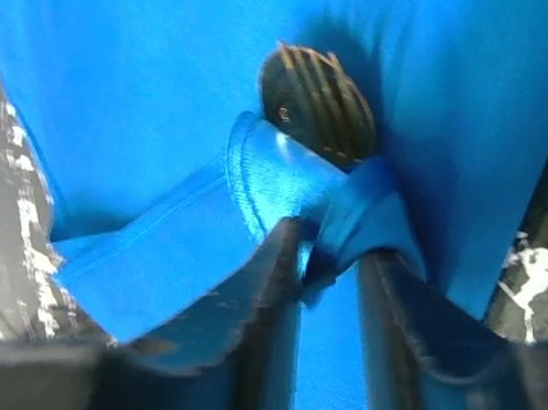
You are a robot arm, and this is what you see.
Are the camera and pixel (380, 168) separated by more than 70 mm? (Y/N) Y.
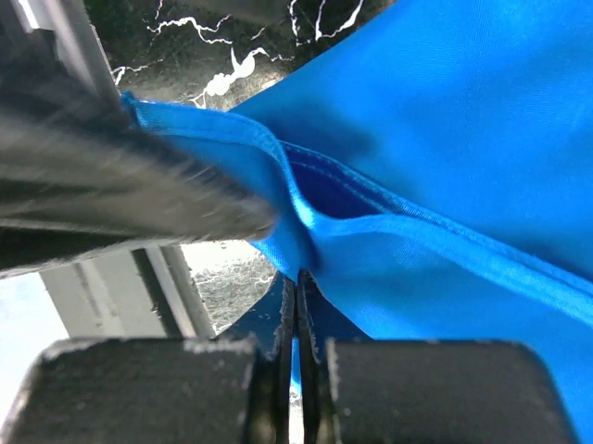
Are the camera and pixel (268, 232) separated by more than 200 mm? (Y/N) N.
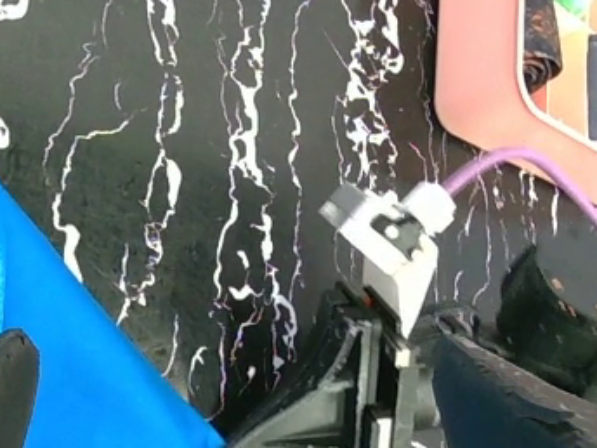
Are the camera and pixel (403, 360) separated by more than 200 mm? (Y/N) Y.
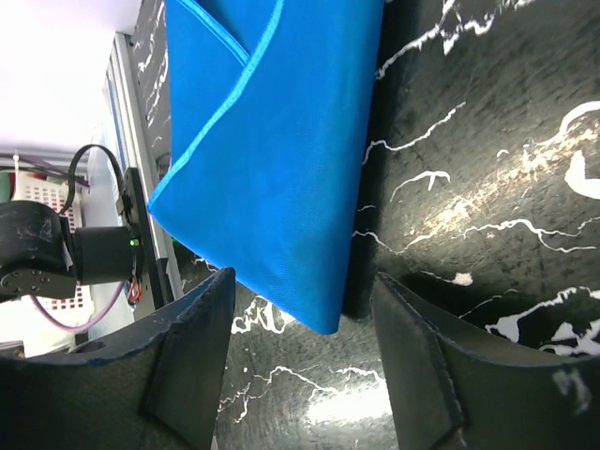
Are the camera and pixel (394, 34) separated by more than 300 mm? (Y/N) N.
